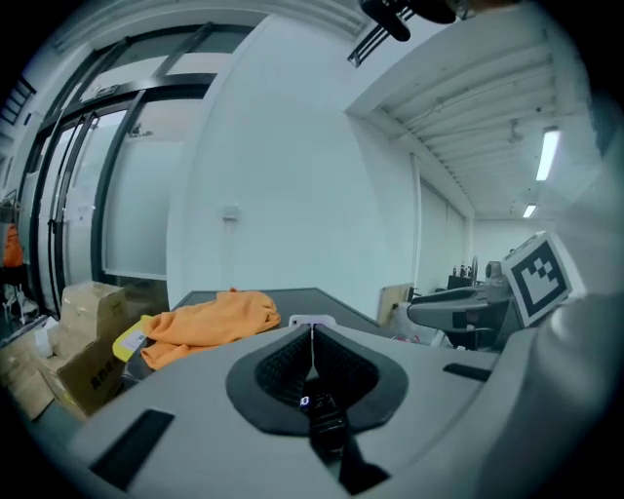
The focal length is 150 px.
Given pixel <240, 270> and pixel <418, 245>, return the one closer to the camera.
pixel <240, 270>
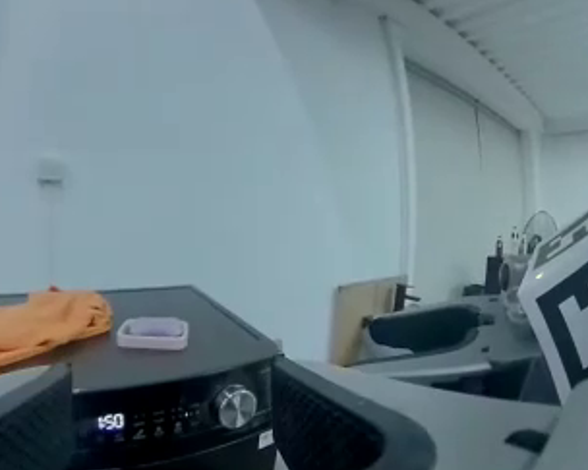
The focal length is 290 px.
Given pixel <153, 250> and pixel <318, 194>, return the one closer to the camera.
pixel <153, 250>
